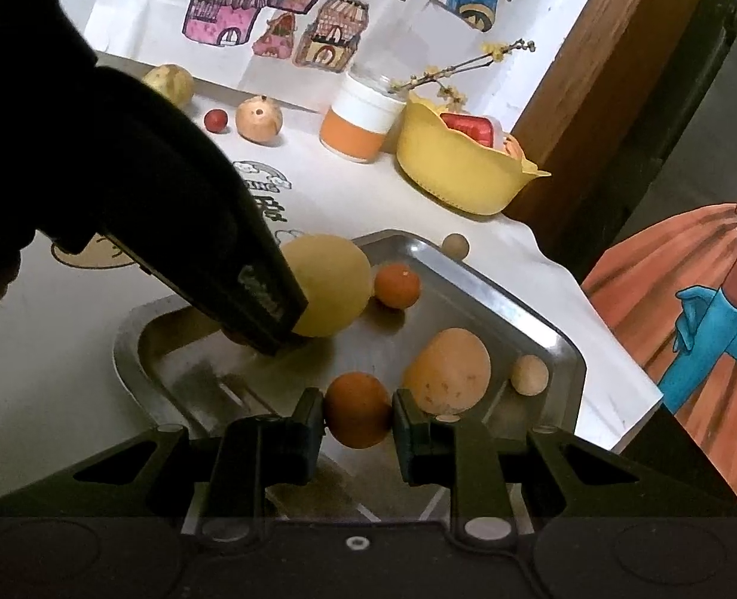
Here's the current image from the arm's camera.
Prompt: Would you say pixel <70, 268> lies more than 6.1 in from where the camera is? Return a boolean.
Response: True

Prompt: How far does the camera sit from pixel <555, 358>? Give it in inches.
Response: 13.6 in

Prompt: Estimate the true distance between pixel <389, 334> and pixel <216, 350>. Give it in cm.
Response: 11.7 cm

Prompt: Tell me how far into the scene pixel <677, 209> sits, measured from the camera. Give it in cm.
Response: 63.6 cm

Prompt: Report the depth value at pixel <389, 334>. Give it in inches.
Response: 11.2 in

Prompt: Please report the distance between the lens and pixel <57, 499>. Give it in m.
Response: 0.053 m

